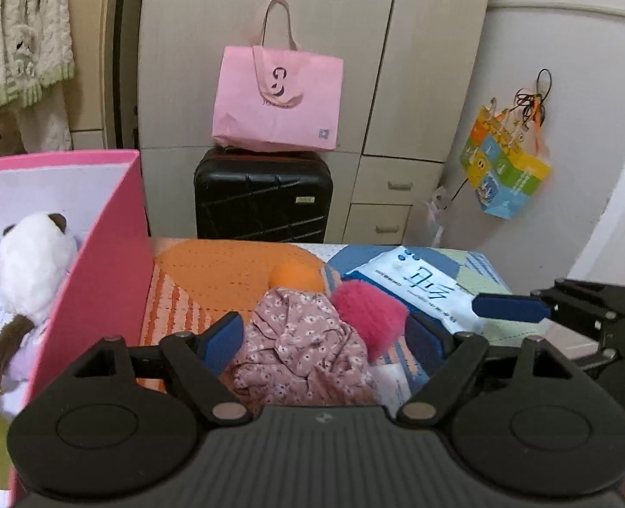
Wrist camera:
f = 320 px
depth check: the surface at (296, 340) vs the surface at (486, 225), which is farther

the surface at (486, 225)

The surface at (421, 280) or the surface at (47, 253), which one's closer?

the surface at (47, 253)

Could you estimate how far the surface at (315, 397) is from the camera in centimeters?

15.3 cm

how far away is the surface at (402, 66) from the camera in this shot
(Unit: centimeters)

83.2 cm

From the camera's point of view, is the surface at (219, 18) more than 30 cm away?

yes

